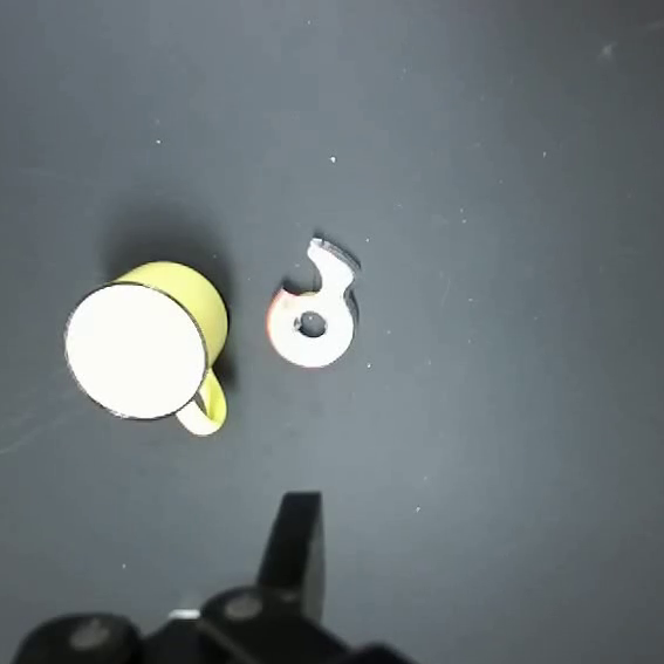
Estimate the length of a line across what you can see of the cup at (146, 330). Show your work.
Real size: about 10.7 cm
Edges: (145, 419), (147, 265)
Apparent size = sqrt((147 - 145)^2 + (419 - 265)^2) = 154 px
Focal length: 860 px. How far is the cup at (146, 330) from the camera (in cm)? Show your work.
Distance from the camera = focal length * real size / apparent size = 860 * 10.7 / 154 = 59.8 cm
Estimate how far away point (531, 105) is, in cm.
56.9
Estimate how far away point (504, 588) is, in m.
0.723
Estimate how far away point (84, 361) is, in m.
0.563
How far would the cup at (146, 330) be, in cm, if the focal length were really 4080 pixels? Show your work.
Distance from the camera = focal length * real size / apparent size = 4080 * 10.7 / 154 = 283.5 cm
